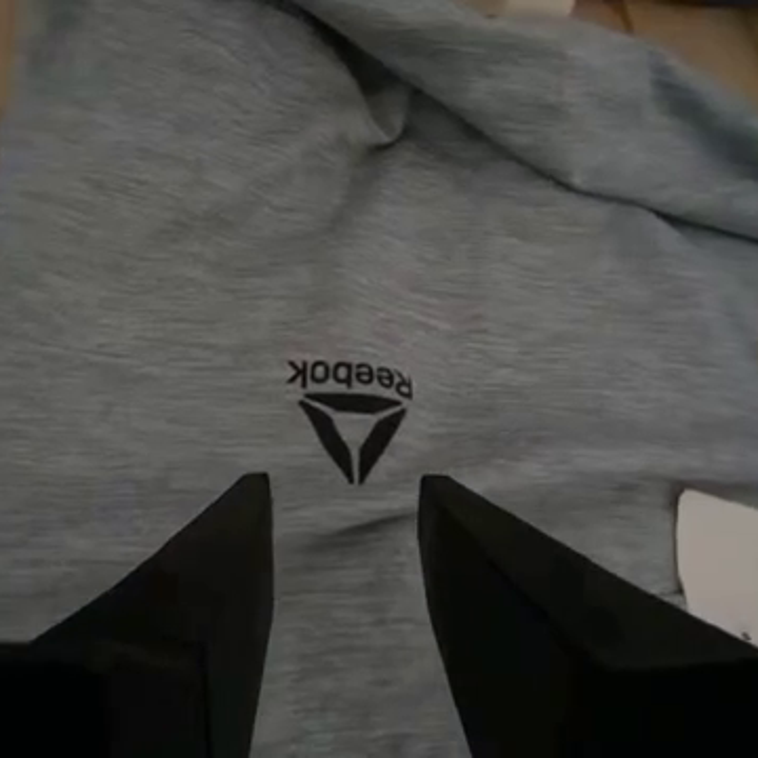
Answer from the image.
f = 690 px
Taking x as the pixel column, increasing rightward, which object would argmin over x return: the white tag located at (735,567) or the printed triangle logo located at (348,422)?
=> the printed triangle logo
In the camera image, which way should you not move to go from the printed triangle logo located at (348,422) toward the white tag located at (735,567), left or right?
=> left
